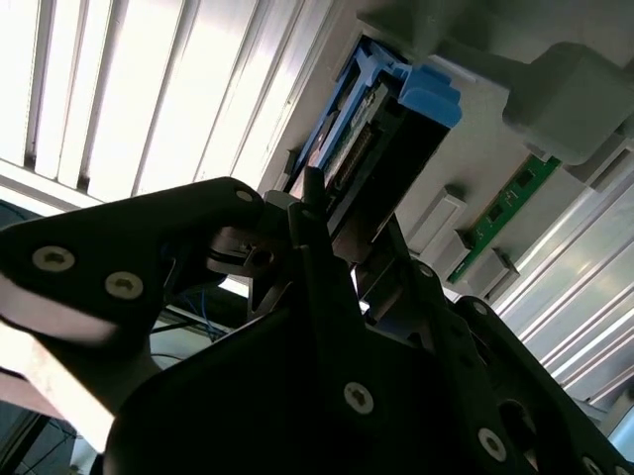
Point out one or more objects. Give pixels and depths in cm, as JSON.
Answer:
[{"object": "disk", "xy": [396, 119], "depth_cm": 11.9}]

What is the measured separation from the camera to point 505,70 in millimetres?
139

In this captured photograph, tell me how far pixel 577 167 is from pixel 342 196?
210 mm

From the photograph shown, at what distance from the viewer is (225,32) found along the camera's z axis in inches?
9.49

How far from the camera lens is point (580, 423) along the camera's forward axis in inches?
3.41

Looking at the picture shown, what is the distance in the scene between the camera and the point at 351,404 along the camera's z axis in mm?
64

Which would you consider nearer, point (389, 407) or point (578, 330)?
point (389, 407)

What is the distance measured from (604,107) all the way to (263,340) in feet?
0.393

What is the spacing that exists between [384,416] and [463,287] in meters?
0.273

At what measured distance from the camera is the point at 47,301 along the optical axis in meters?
0.062

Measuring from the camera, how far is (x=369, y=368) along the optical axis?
0.072 m

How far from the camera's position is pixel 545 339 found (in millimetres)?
360

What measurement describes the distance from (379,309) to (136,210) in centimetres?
7.6

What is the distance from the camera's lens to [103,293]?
0.218 feet

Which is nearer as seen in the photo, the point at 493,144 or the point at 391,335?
the point at 391,335

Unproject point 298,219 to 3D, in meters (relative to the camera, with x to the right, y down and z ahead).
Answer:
(-0.005, -0.004, 0.110)

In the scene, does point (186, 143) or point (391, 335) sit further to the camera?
point (186, 143)

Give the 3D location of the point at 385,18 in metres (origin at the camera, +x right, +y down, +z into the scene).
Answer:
(0.041, -0.126, 0.226)
